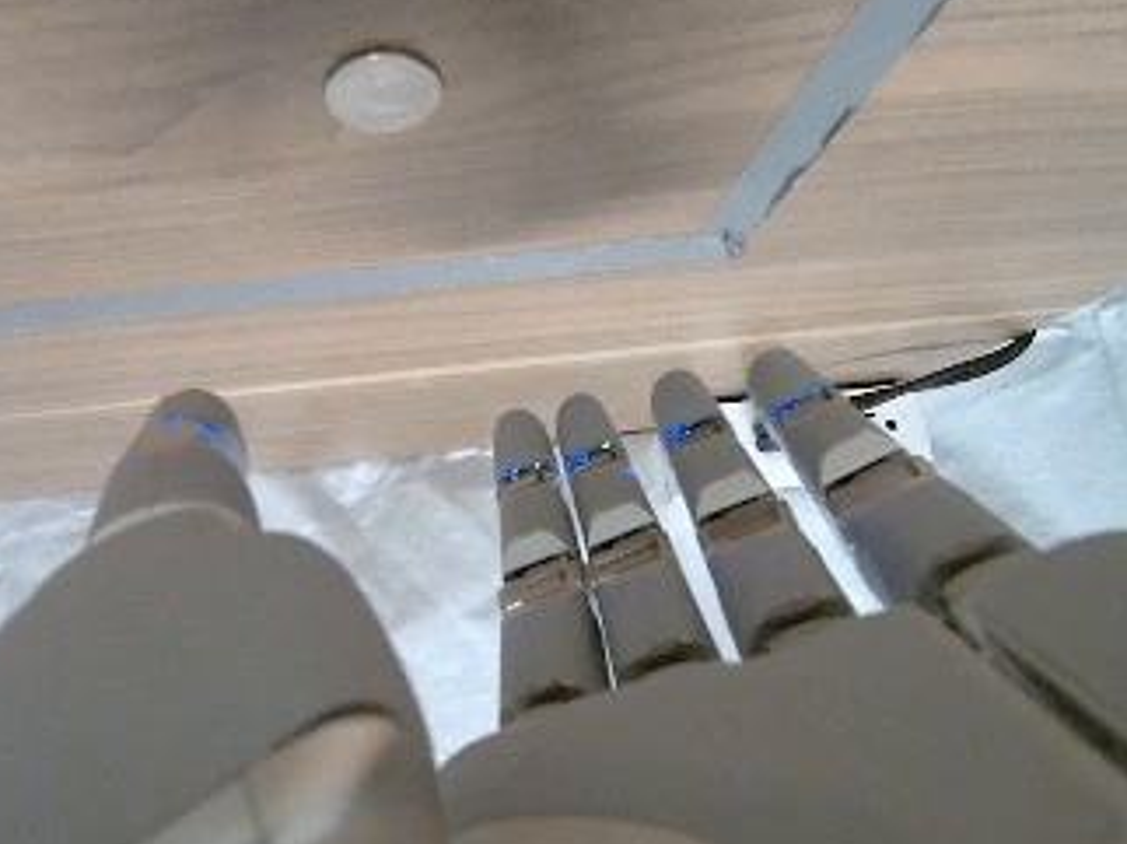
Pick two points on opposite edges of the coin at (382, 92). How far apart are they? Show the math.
True span ≈ 2.4 cm
Edge pixels: (323, 92), (442, 92)
Span in the image = 442 − 323 = 119 px
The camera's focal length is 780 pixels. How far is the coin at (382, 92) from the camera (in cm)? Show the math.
Distance from the camera = focal length × true span ÷ span in the image = 780 × 2.4 ÷ 119 = 15.7 cm
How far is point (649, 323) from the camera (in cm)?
31.7
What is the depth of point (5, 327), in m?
0.25
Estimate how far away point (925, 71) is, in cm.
17.5
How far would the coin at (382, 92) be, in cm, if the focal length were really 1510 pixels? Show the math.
Distance from the camera = focal length × true span ÷ span in the image = 1510 × 2.4 ÷ 119 = 30.5 cm
